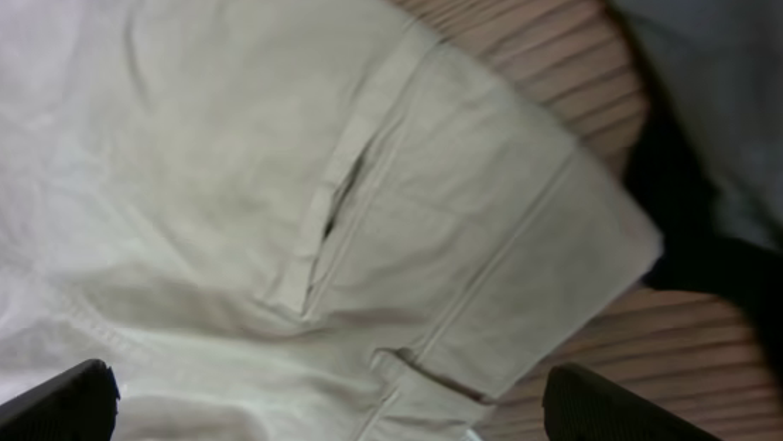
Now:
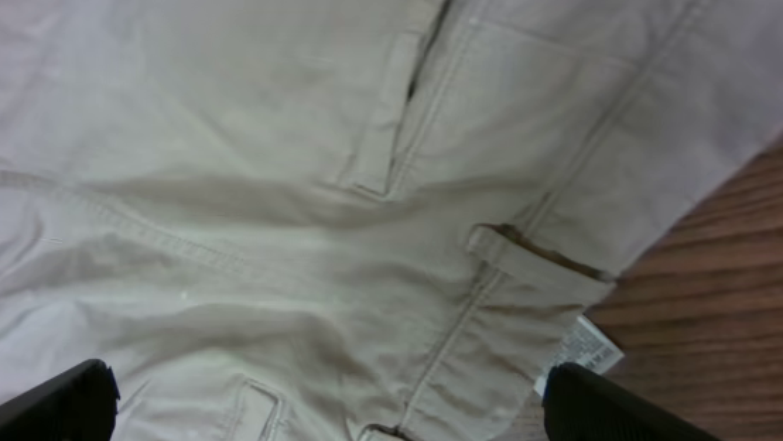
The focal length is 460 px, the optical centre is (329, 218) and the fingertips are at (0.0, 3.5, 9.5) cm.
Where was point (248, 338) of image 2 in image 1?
[182, 429]
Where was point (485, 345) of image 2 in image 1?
out of view
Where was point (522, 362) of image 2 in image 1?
out of view
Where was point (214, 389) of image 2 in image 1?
out of view
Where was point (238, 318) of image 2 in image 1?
[175, 409]
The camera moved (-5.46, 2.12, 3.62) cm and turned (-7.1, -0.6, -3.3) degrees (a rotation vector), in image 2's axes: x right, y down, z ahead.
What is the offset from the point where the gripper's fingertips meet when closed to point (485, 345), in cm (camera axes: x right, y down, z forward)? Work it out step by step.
Match in image 1: out of view, so can't triangulate
Estimated depth ≈ 19.3 cm
Right of the camera = (x − centre x) × depth / focal length = (485 − 329) × 19.3 / 460 = 6.5 cm
Down from the camera = (y − centre y) × depth / focal length = (345 − 218) × 19.3 / 460 = 5.3 cm
Offset = (right, down, depth) − fingertips = (6.5, 5.3, 19.3) − (0.0, 3.5, 9.5) = (6.5, 1.8, 9.8) cm
Between the fingers? no
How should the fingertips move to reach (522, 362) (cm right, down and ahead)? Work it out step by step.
Match in image 1: out of view, so can't triangulate
Estimated depth ≈ 18.9 cm
Right of the camera = (x − centre x) × depth / focal length = (522 − 329) × 18.9 / 460 = 7.9 cm
Down from the camera = (y − centre y) × depth / focal length = (362 − 218) × 18.9 / 460 = 5.9 cm
Offset = (right, down, depth) − fingertips = (7.9, 5.9, 18.9) − (0.0, 3.5, 9.5) = (7.9, 2.4, 9.4) cm
Between the fingers? no
